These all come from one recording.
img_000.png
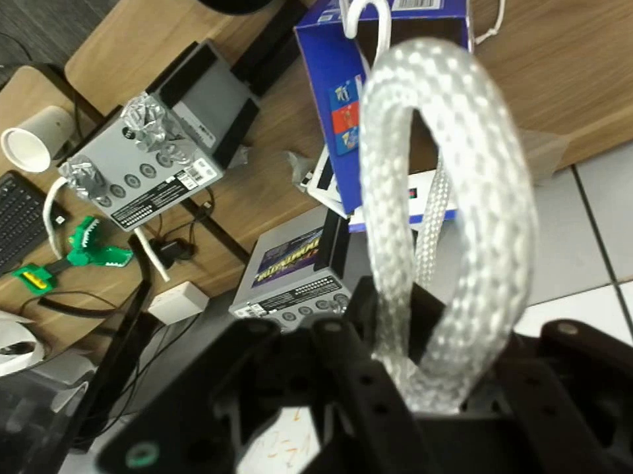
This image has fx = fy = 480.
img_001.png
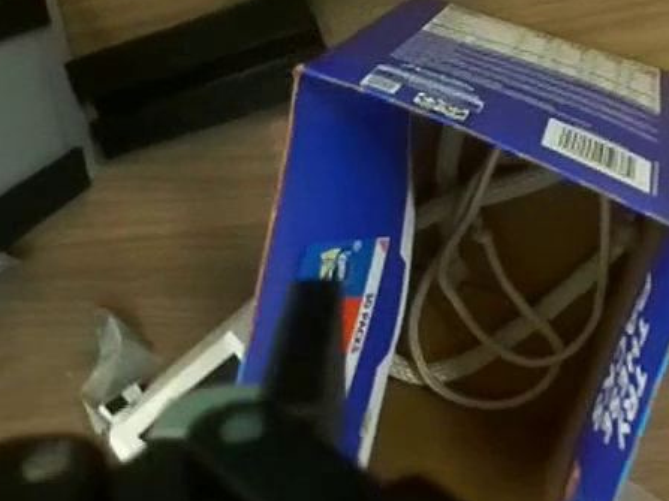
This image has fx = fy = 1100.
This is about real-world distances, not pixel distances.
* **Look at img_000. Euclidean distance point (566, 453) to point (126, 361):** 125.9 cm
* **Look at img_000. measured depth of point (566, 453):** 7.6 cm
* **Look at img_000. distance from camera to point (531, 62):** 68.5 cm
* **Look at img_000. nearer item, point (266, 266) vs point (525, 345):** point (525, 345)
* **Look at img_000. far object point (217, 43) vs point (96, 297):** point (96, 297)
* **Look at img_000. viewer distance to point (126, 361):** 119.2 cm
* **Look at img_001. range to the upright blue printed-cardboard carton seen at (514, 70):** 49.6 cm
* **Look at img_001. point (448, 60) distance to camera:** 48.1 cm
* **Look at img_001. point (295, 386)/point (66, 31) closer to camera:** point (295, 386)
